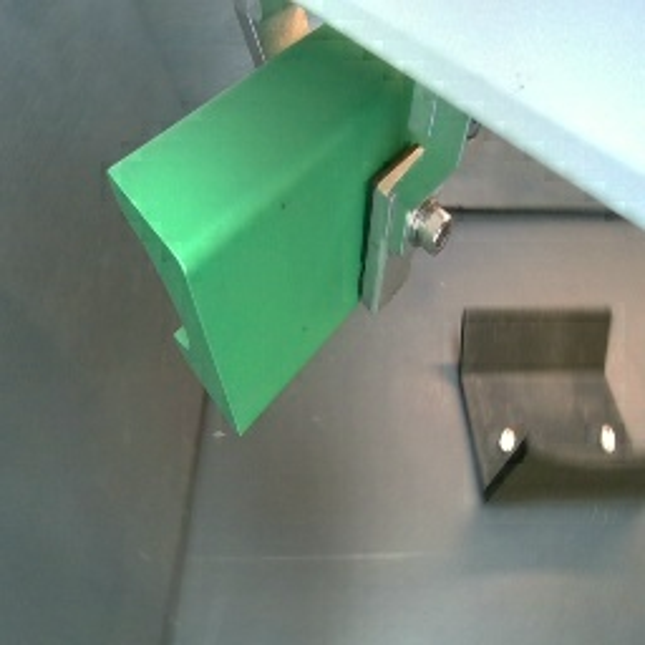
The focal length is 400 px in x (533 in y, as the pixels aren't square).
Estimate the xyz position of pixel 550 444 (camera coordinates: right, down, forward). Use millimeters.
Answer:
(175, 67, 291)

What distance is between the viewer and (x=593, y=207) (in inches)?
16.08

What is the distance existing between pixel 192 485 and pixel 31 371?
0.116 metres

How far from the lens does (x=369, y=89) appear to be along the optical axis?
0.363ft

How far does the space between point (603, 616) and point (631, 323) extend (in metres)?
0.200

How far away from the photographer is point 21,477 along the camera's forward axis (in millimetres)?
200

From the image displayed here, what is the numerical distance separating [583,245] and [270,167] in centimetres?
40.8

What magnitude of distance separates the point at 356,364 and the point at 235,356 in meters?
0.225

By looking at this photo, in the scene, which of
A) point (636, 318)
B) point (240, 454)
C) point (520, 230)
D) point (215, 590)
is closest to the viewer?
point (215, 590)

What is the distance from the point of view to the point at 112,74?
1.066 feet

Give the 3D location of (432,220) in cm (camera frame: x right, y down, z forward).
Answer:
(3.7, -2.5, 12.5)

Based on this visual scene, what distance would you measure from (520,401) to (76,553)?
0.309 meters

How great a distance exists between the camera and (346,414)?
0.309 meters

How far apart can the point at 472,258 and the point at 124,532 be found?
0.339 m

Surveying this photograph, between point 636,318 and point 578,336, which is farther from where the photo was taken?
point 636,318

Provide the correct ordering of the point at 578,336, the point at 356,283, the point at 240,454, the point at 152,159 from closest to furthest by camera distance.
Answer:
the point at 152,159 < the point at 356,283 < the point at 240,454 < the point at 578,336

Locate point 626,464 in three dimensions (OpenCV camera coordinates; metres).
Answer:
(0.185, 0.062, 0.233)

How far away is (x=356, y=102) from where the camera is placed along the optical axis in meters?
0.109

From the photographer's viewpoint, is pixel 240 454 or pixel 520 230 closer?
pixel 240 454

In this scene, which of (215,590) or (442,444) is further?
(442,444)

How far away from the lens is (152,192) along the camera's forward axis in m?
0.095

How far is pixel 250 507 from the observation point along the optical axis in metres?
0.276

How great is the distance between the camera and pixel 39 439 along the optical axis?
211 mm
